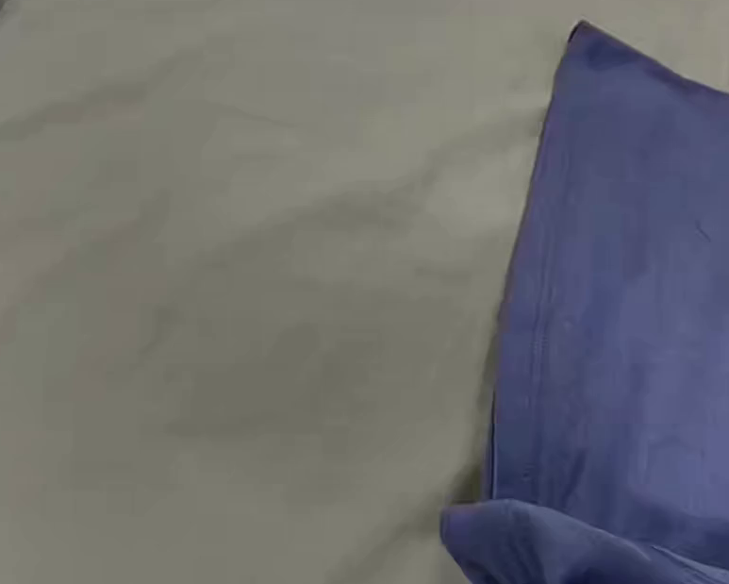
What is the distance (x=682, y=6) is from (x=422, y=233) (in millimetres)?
342

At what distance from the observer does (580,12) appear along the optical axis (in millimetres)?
343

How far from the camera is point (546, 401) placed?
211mm

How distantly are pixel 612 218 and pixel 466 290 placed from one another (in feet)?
0.285

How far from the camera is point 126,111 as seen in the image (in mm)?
289

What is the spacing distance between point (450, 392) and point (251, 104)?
0.189 meters

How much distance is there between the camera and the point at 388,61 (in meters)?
0.305

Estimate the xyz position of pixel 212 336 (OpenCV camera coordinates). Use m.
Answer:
(-0.065, 0.017, 0.226)

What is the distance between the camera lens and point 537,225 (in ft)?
0.812

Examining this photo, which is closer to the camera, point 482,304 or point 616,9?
point 482,304

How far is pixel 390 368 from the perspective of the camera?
21.9 cm

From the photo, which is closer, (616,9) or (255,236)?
(255,236)

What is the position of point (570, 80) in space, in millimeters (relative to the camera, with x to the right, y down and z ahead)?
(116, -134, 299)

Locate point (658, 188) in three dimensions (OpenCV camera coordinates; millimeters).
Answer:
(153, -61, 255)

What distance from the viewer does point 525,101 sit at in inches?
11.38

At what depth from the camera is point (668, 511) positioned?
18.5cm

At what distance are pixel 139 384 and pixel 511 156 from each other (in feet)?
0.678

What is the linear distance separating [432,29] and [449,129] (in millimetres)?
93

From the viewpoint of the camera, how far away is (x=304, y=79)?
0.974 feet

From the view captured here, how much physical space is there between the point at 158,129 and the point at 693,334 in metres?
0.295
